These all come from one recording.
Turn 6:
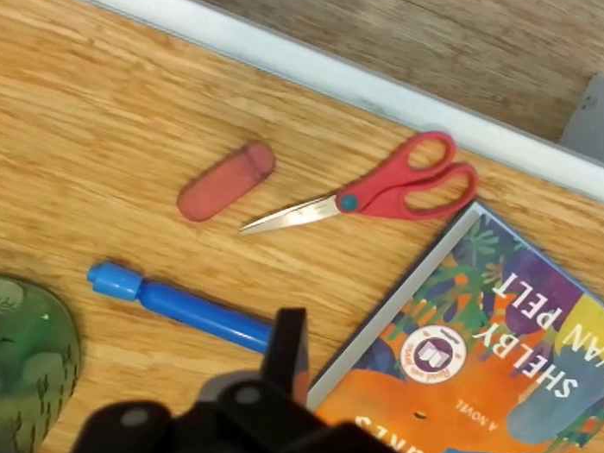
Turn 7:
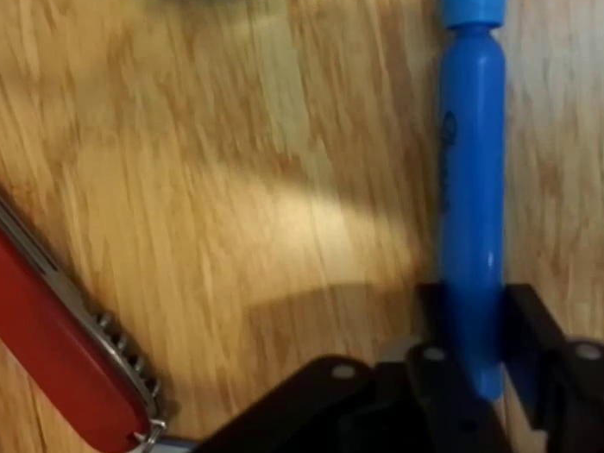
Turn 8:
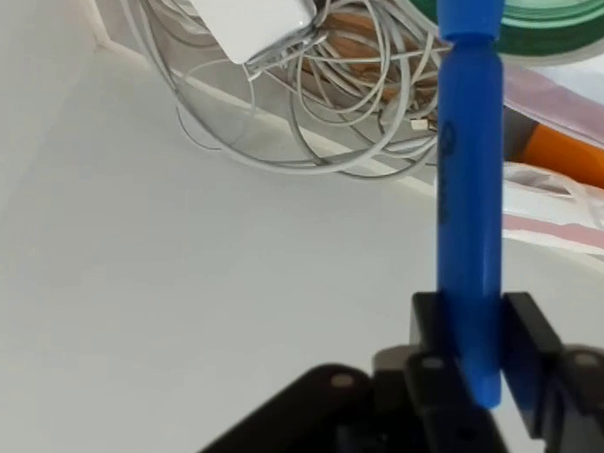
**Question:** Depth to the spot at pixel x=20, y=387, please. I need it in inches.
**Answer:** 21 inches

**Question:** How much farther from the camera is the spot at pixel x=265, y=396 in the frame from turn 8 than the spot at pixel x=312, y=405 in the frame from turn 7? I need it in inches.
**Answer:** 16 inches

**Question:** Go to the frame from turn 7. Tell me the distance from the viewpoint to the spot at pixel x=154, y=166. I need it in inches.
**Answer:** 7 inches

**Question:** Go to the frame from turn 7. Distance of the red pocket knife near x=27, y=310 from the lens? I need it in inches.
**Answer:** 7 inches

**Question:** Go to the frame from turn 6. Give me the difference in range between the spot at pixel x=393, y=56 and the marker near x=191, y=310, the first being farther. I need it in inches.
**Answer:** 27 inches

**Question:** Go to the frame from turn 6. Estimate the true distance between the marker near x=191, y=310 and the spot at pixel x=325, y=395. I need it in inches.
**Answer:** 4 inches

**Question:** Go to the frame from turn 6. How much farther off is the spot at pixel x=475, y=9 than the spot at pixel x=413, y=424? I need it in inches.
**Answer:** 26 inches

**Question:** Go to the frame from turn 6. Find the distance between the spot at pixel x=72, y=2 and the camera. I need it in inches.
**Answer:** 13 inches

